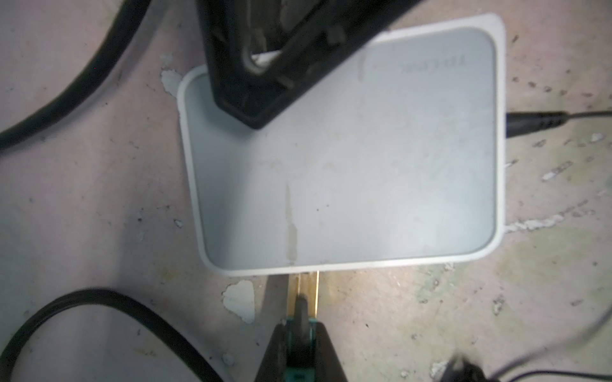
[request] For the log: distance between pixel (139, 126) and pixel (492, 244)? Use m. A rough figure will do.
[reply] 0.15 meters
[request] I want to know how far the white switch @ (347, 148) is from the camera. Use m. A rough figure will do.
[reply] 0.08 meters
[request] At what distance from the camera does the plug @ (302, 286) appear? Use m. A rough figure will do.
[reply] 0.09 meters
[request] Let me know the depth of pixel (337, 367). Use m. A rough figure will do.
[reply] 0.07 meters
